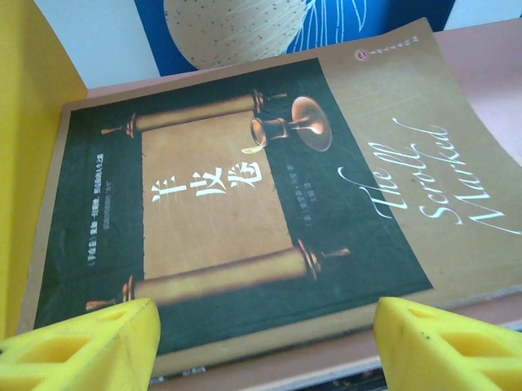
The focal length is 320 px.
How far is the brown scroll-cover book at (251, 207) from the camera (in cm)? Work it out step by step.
Actual size ≈ 20.6 cm
Opposite edges: (32, 260), (502, 148)
Size in pixels = √((502 − 32)² + (260 − 148)²) = 483 px
Distance from the camera = focal length × actual size ÷ size in pixels = 320 × 20.6 ÷ 483 = 13.6 cm
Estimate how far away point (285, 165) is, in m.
0.15
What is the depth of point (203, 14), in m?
0.38
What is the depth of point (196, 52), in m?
0.41
